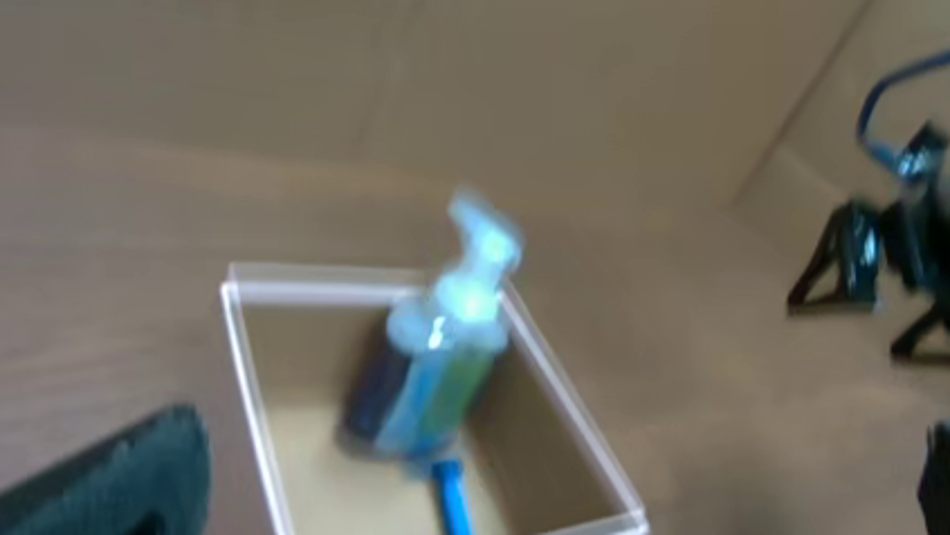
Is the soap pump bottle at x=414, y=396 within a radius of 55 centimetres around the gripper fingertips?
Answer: yes
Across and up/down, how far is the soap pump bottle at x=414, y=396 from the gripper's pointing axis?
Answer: left by 9.2 centimetres, then down by 23.2 centimetres
